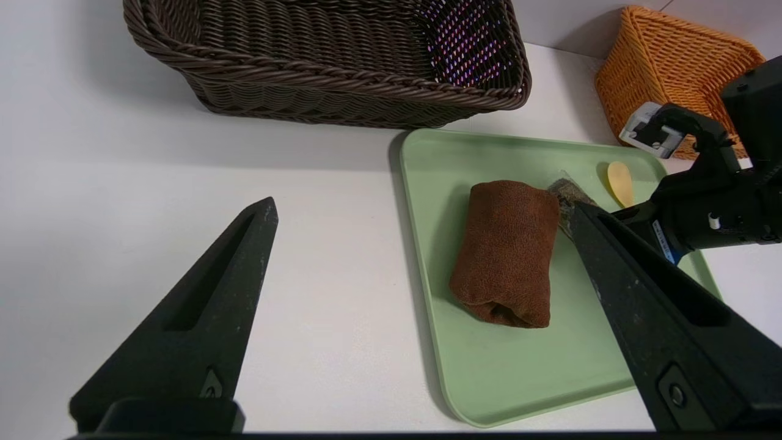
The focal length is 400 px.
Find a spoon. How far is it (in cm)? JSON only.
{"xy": [620, 181], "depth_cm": 47.5}
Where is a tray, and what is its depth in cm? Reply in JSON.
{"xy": [517, 371], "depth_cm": 33.5}
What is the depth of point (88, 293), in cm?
24.9
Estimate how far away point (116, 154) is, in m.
0.287
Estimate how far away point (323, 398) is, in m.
0.276
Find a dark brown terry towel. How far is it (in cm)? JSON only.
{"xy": [501, 271], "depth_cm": 30.1}
